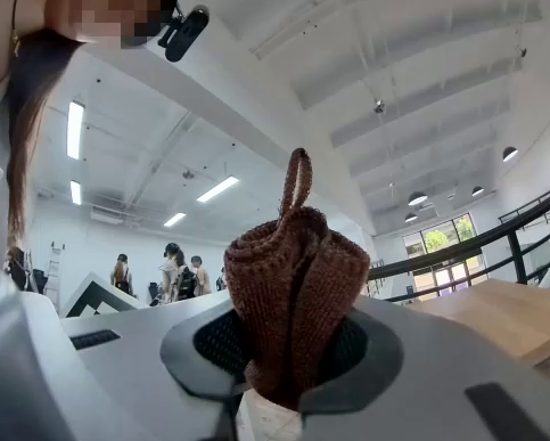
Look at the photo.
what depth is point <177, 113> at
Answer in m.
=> 2.245 m
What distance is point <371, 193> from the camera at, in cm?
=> 528.7 cm
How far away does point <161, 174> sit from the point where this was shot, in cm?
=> 372.9 cm
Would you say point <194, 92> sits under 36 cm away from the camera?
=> no
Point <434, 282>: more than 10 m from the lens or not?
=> no
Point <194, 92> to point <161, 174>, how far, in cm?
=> 363.2 cm
